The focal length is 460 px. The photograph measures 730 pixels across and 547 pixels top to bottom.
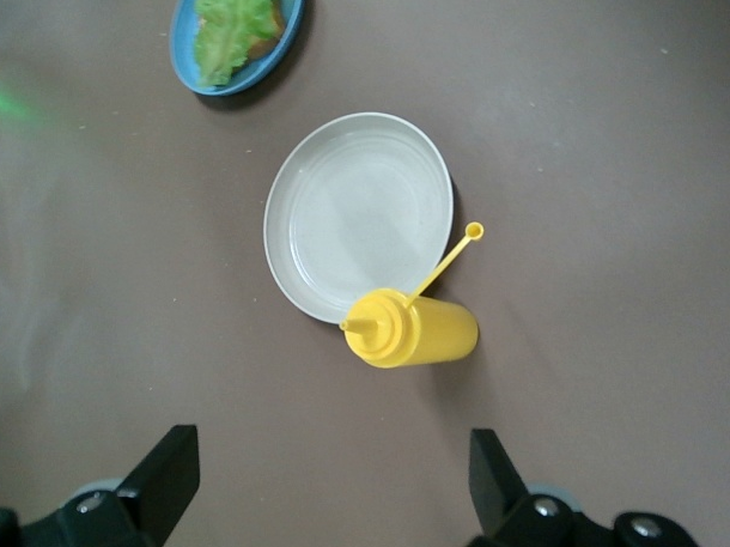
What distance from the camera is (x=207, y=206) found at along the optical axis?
54.8 cm

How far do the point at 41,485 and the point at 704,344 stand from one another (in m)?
0.773

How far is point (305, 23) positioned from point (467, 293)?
1.168 ft

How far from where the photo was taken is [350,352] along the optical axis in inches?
17.24

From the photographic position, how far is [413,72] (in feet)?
1.455

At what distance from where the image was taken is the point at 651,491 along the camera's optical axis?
31.7 centimetres

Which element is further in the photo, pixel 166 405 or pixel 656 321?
pixel 166 405

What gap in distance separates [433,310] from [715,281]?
0.200 meters

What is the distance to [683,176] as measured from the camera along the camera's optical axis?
33.1 cm

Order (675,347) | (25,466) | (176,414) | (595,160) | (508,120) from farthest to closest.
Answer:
1. (25,466)
2. (176,414)
3. (508,120)
4. (595,160)
5. (675,347)

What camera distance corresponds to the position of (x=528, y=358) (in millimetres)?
364

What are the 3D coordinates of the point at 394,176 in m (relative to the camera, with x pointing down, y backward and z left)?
(-0.091, -0.432, -0.027)

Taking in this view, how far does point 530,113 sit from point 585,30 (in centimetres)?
7.8

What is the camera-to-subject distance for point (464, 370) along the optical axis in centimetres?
38.6

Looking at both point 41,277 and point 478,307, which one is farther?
point 41,277

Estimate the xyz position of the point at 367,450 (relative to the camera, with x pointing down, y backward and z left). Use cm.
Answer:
(15.9, -41.7, -0.3)

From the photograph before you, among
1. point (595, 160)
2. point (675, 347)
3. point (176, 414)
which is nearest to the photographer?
point (675, 347)

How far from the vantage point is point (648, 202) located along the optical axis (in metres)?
0.339

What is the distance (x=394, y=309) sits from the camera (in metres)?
0.260

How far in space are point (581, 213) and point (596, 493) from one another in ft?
0.682

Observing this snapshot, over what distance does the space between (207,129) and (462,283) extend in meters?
0.372

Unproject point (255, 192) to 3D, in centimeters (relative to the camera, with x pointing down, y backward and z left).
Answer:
(-9.1, -51.6, 12.2)

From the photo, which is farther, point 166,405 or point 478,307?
point 166,405
